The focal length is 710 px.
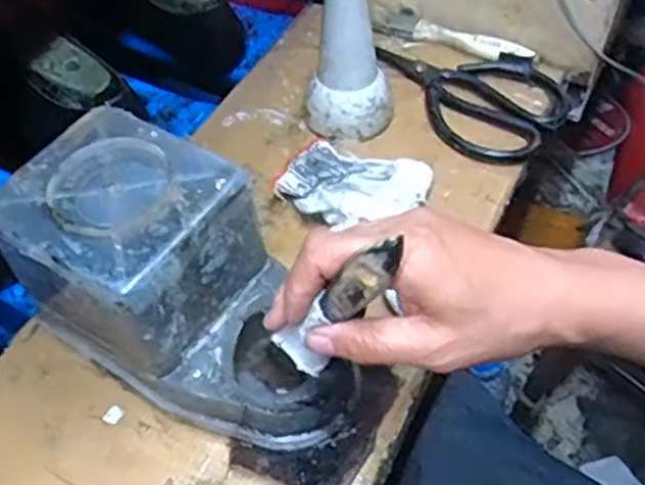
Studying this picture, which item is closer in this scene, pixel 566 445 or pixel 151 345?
pixel 151 345

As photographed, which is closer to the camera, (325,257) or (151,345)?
(325,257)

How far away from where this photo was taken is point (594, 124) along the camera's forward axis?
3.382 ft

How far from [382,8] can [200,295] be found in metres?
0.35

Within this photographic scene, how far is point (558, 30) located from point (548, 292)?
331mm

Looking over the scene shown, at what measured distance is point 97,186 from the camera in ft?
1.21

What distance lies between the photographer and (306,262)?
12.16 inches

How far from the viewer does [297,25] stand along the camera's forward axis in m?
0.64

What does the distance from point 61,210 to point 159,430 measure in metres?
0.14

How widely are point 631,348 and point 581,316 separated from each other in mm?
30

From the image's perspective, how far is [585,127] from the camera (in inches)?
39.92

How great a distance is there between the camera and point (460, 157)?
1.725 ft

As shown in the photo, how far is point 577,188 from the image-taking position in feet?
3.19

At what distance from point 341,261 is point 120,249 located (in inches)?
4.44

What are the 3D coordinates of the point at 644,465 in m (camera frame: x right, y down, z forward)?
(0.477, 0.329, 1.068)

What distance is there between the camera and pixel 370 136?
539mm

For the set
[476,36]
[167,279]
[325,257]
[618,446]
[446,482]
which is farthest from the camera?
[618,446]

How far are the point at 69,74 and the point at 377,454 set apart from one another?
13.95 inches

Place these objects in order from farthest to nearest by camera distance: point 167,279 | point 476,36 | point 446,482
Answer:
1. point 476,36
2. point 446,482
3. point 167,279

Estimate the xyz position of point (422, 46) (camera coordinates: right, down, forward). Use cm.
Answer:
(8.4, -16.5, 60.4)

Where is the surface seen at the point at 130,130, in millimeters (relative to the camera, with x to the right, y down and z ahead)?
(-107, -62, 394)

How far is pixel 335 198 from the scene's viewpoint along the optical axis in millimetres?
477
